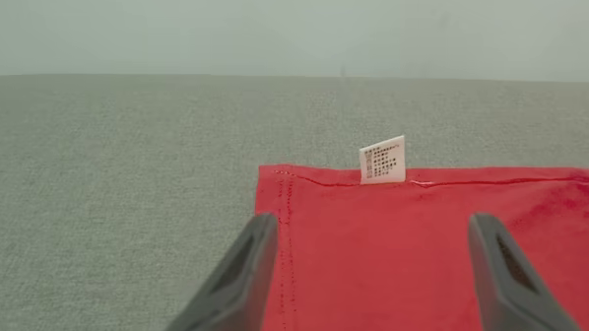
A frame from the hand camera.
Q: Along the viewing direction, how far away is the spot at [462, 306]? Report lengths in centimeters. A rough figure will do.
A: 20 centimeters
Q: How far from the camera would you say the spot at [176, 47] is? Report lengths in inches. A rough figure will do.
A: 22 inches
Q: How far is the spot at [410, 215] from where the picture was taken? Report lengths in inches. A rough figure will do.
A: 10 inches
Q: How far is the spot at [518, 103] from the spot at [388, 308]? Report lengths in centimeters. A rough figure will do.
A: 24 centimeters
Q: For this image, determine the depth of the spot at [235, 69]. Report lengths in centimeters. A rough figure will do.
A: 58 centimeters
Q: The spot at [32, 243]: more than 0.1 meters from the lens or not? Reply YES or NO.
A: YES
